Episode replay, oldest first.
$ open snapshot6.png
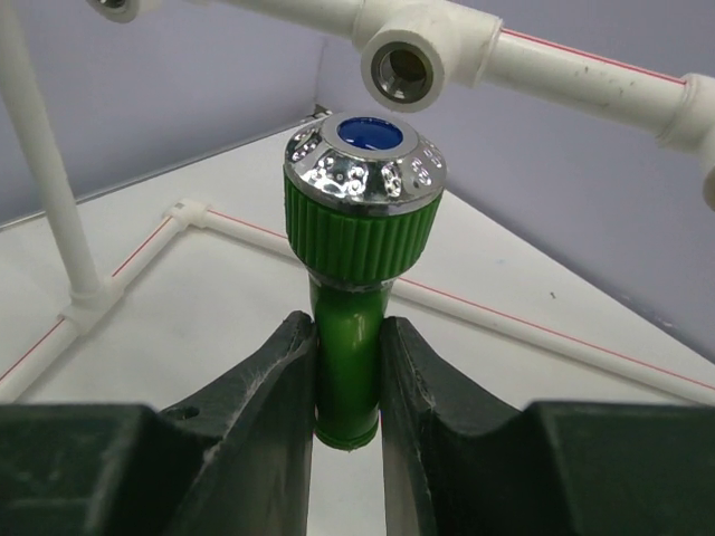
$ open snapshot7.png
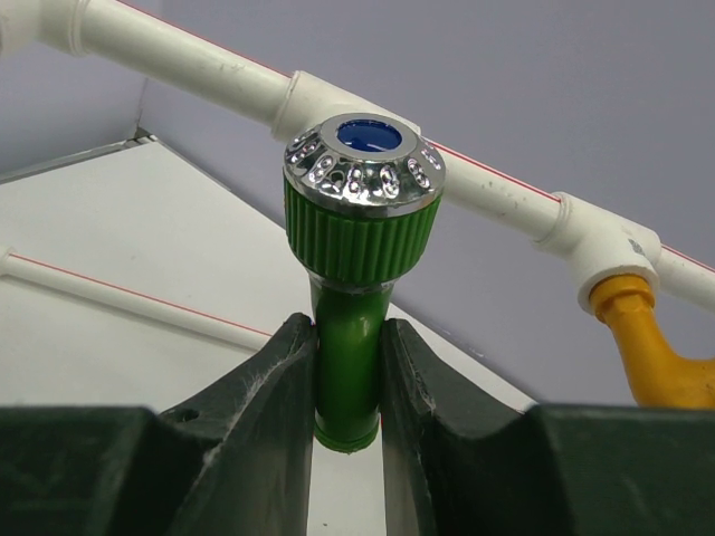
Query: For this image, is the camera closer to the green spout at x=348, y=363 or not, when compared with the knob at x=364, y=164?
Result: Nope.
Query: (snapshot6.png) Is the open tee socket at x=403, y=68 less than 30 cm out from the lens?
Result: Yep.
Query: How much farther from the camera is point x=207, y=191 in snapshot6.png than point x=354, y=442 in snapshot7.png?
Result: 56.6 cm.
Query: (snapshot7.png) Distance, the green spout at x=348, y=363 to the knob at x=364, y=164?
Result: 5.3 cm.
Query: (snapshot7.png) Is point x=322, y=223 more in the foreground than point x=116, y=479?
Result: Nope.
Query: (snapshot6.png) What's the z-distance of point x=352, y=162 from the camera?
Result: 10.0 cm.
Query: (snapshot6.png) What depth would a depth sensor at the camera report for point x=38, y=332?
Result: 50.0 cm.
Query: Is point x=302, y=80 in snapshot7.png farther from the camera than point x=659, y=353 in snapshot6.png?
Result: Nope.
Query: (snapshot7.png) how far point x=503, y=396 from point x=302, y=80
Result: 63.8 cm.
